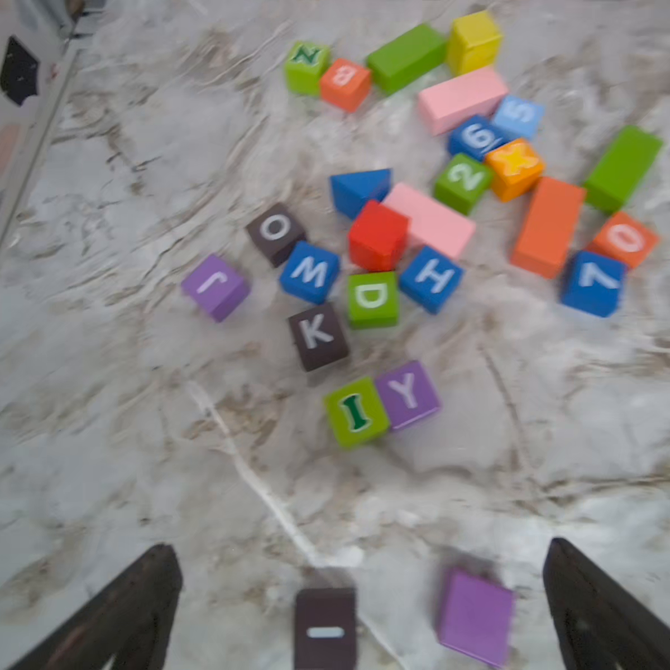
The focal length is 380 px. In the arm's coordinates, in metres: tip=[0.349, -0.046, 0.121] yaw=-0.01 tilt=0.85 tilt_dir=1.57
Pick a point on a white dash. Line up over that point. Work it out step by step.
White dash: at (325, 630)
Spot straight below the gripper: (365, 534)
Error right in the image ≈ -0.019 m
Error up in the image ≈ -0.036 m
Image right, in the arm's axes = (cos(yaw), sin(yaw)) = (cos(-0.01), sin(-0.01)) = (1.000, -0.010)
Image up, in the arm's axes = (-sin(yaw), cos(yaw)) = (0.010, 1.000)
Move = error right × image right + error up × image up = -0.019 × (1.000, -0.010) + (-0.036) × (0.010, 1.000) = (-0.019, -0.036) m
New position = tip + move = (0.349, -0.046) + (-0.019, -0.036) = (0.330, -0.082) m
Length of the move = √((-0.019)² + (-0.036)²) = 0.041 m
Already lined up (within 0.02 m)? 0.041 ≥ 0.02, so no
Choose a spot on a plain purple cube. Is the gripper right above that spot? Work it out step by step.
Plain purple cube: at (474, 614)
Spot straight below the gripper: (365, 534)
Error right in the image ≈ 0.049 m
Error up in the image ≈ -0.031 m
Image right, in the arm's axes = (cos(yaw), sin(yaw)) = (cos(-0.01), sin(-0.01)) = (1.000, -0.010)
Image up, in the arm's axes = (-sin(yaw), cos(yaw)) = (0.010, 1.000)
Move = error right × image right + error up × image up = 0.049 × (1.000, -0.010) + (-0.031) × (0.010, 1.000) = (0.049, -0.031) m
New position = tip + move = (0.349, -0.046) + (0.049, -0.031) = (0.398, -0.077) m
Length of the move = √(0.049² + (-0.031)²) = 0.058 m
Lined up (within 0.02 m)? 0.058 ≥ 0.02, so no
